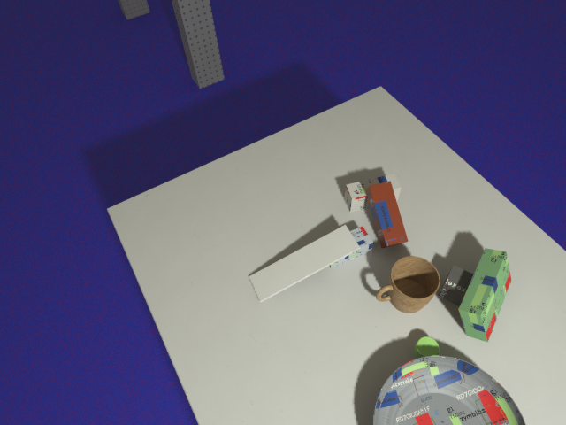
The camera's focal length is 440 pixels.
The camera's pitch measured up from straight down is 35°.
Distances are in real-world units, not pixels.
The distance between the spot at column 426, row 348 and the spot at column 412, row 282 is 13.6 centimeters.
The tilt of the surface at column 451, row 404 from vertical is 90°.
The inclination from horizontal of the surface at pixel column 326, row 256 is 13°.
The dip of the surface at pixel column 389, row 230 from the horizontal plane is 25°.
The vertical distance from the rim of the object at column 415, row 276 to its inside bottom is 7.7 centimeters.
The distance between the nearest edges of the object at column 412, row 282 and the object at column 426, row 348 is 5.0 centimeters.
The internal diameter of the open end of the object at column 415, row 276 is 8.1 centimeters.
